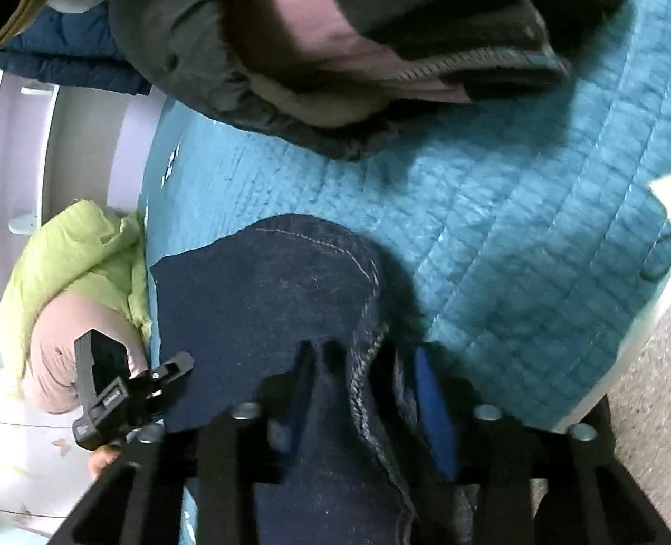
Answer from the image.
i need the depth for the spot at pixel 400,303
about 15.1 cm
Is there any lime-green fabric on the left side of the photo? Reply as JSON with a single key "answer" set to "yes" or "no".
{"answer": "yes"}
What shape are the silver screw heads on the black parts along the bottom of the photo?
The silver screw heads are round.
Checking: how far is the spot at pixel 106,128 from my camera right now?
about 83.0 cm
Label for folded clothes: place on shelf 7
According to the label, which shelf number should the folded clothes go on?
The folded clothes should go on shelf 7.
Is the spot at pixel 148,175 farther from the camera than the spot at pixel 165,442? (yes/no)
yes
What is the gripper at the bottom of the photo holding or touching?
It is touching a piece of dark blue cloth with a stitched seam.
So how far away from us is the denim at 309,296 in this picture?
about 16.9 cm
